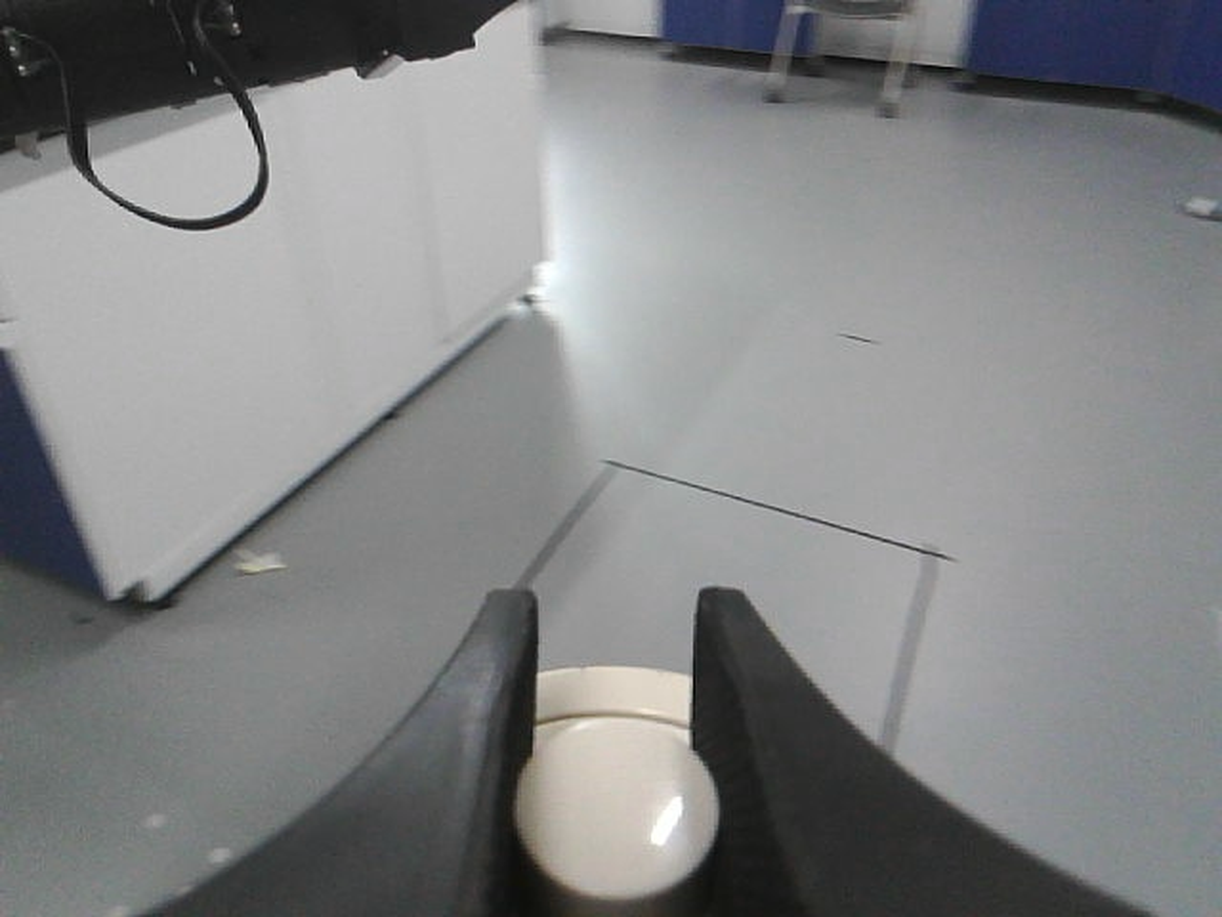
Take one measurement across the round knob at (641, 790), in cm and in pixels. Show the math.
Physical span ≈ 1.6 cm
Endpoints: (518, 790), (716, 790)
Span in the image = 716 − 518 = 198 px
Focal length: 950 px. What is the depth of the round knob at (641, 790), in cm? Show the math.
Depth = focal length × physical span / span in the image = 950 × 1.6 / 198 = 7.7 cm
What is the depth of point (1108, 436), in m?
1.856
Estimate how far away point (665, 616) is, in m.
1.487
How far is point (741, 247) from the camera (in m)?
2.669
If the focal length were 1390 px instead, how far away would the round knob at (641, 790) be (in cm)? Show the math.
Depth = focal length × physical span / span in the image = 1390 × 1.6 / 198 = 11.2 cm
